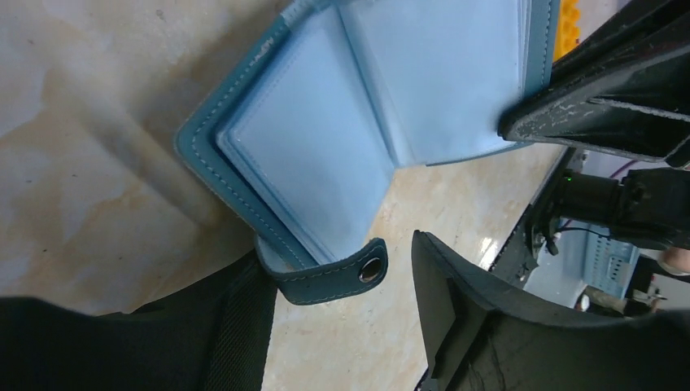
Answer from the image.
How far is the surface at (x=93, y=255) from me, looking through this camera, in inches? 4.1 inches
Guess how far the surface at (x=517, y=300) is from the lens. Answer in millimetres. 80 millimetres
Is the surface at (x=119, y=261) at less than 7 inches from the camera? yes
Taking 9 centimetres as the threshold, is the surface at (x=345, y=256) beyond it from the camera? yes
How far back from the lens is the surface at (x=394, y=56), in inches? 5.5 inches
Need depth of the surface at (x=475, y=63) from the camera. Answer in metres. 0.143 metres
